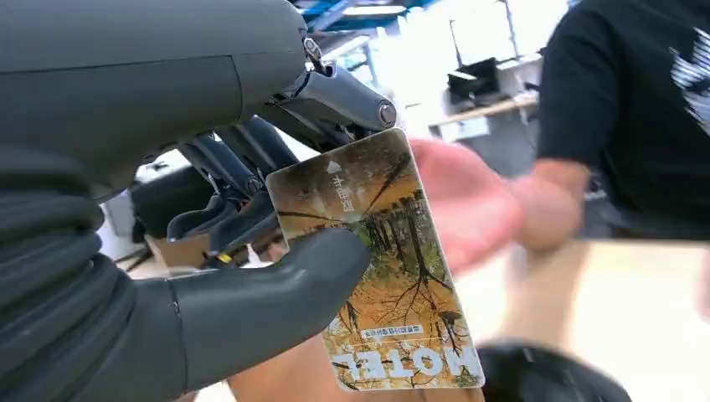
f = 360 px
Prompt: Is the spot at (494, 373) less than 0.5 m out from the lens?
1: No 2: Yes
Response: 2

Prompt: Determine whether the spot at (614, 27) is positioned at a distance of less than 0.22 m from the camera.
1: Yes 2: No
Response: 2

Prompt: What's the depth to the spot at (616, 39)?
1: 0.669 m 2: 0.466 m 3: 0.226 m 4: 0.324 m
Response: 2

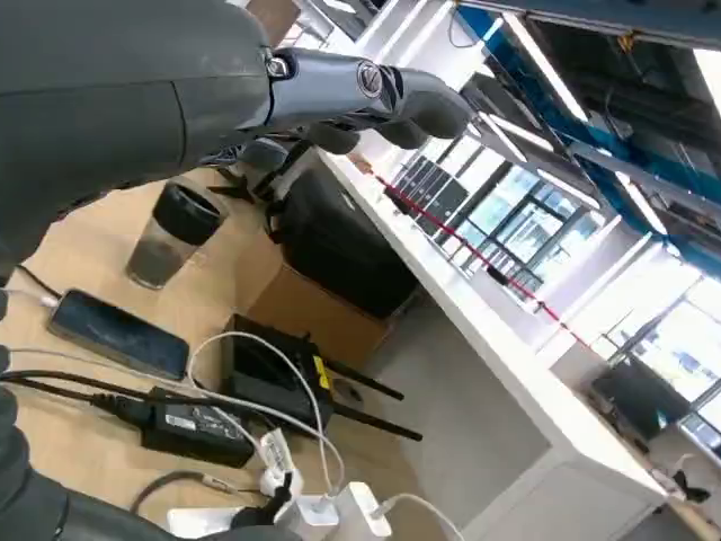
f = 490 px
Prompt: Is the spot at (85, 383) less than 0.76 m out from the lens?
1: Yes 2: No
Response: 1

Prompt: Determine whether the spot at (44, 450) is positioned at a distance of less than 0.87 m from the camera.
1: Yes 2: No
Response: 1

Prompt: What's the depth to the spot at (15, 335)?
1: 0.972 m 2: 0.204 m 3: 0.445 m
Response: 3

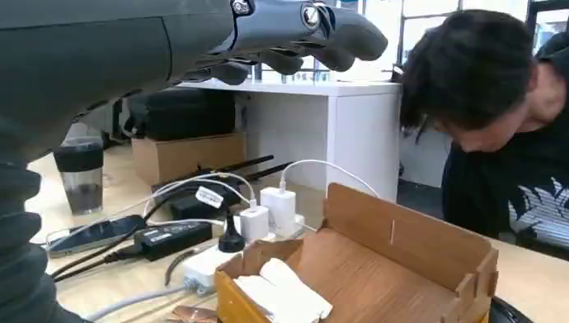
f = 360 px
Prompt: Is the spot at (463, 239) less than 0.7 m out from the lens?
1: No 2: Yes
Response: 2

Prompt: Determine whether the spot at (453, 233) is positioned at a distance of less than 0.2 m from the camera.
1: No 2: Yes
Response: 1

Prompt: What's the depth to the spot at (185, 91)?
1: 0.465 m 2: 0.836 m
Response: 2

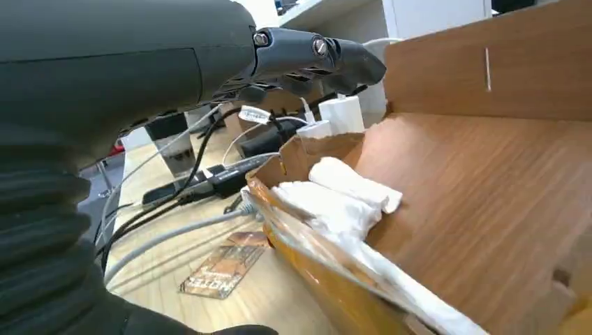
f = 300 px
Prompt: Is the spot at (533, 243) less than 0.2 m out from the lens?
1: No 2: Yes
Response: 2

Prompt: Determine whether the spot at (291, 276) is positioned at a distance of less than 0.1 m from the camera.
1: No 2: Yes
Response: 1

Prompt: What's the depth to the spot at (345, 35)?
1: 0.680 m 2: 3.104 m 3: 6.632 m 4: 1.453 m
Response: 1

